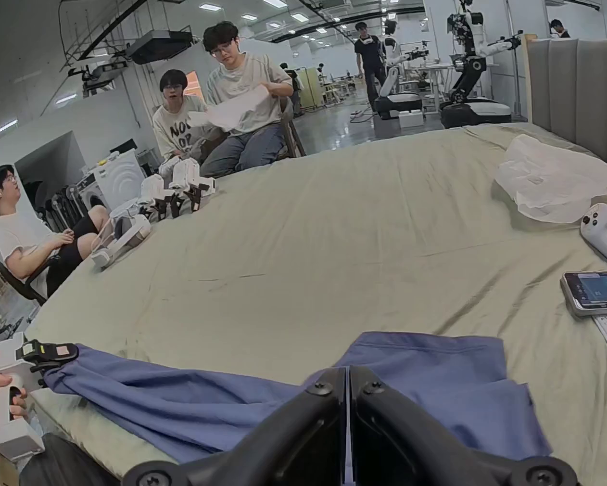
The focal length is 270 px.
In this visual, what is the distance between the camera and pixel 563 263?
261 mm

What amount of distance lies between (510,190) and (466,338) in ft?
1.075

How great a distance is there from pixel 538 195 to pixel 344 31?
758.6 cm

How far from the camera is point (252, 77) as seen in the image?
4.558ft

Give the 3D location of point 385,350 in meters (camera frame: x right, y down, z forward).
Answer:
(0.086, 0.117, 0.271)

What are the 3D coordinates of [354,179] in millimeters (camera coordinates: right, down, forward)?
(133, -172, 712)

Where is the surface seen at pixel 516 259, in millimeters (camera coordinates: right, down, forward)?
(299, 22, 305)

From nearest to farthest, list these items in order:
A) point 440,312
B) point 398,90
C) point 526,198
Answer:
point 440,312 < point 526,198 < point 398,90

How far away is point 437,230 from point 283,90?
1.371m

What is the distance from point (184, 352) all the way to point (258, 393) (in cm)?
17.1

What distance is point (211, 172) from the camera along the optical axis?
146.5 centimetres

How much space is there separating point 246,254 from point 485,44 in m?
2.670

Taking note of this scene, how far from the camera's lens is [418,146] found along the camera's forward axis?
2.689ft

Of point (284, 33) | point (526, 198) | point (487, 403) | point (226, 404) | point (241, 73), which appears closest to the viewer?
point (487, 403)

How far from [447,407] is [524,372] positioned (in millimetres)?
94

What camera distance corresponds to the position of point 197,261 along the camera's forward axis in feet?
1.960

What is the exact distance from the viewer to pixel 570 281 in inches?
8.88

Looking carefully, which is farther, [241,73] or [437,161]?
[241,73]

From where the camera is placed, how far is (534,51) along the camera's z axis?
22.45 inches

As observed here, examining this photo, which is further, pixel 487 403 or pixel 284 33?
pixel 284 33

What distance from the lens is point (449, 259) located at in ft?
1.172

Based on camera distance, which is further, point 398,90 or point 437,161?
point 398,90

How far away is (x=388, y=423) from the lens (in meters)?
0.062
